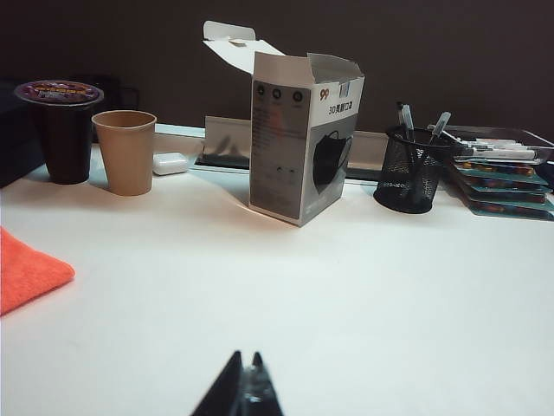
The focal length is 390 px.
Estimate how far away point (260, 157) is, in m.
0.473
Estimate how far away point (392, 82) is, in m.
0.675
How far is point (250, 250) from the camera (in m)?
0.425
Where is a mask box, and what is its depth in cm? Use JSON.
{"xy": [305, 97], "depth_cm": 41.3}
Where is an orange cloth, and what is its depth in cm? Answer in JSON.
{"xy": [31, 273], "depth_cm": 34.2}
